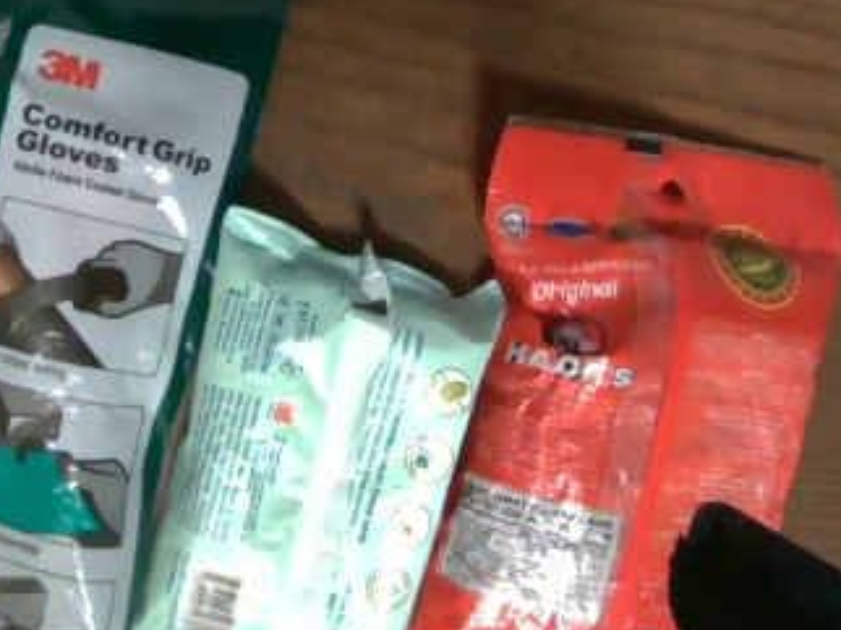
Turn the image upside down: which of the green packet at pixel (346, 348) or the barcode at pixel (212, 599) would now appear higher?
the barcode

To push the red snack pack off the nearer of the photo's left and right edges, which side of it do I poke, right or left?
left

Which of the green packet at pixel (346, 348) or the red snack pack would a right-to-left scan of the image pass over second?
the green packet

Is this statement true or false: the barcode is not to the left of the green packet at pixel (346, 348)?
false

